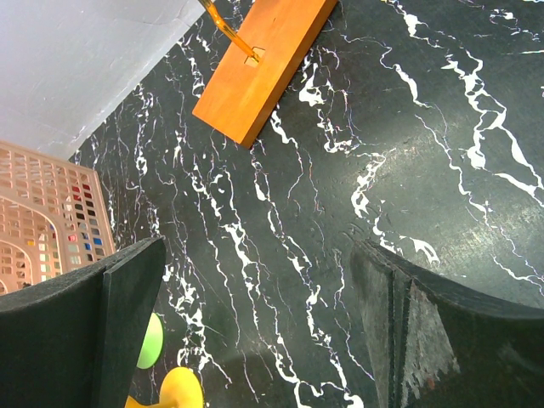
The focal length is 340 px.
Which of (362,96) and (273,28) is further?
(273,28)

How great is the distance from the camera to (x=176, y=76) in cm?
56.3

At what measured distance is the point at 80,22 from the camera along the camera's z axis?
54.6 centimetres

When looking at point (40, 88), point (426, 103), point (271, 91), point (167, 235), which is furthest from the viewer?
point (40, 88)

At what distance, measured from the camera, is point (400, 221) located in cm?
30.4

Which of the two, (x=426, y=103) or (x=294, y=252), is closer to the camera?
(x=426, y=103)

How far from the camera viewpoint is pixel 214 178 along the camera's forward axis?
1.484 feet

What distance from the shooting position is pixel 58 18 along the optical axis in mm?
531

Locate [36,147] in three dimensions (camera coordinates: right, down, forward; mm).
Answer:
(-512, -130, 718)

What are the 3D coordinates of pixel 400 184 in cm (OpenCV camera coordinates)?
(12.0, -2.2, 31.1)

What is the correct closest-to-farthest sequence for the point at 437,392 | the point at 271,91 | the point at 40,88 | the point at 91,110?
1. the point at 437,392
2. the point at 271,91
3. the point at 40,88
4. the point at 91,110

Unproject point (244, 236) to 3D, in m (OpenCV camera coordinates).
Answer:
(-0.034, 0.035, 0.401)

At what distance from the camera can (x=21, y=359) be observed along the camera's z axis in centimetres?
6.2

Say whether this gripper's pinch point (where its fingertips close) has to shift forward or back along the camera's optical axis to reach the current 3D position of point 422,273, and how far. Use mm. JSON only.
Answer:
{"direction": "back", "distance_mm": 51}

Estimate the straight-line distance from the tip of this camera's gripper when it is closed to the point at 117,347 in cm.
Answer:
6.8

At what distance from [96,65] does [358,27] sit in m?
0.48

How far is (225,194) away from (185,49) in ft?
0.97

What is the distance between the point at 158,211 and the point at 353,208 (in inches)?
12.08

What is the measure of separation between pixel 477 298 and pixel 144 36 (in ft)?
2.19

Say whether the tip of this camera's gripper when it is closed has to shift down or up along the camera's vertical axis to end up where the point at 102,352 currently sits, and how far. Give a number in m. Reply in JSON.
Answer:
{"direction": "down", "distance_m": 0.023}

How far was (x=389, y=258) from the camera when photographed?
11.3 cm

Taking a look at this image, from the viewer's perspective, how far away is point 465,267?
26.7 cm

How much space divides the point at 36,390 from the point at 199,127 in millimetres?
460

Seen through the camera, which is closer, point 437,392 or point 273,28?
point 437,392

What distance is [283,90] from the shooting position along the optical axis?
0.42m

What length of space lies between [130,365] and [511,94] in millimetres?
331

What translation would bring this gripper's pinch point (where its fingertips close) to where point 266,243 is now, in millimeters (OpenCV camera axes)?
(1, 25, 232)
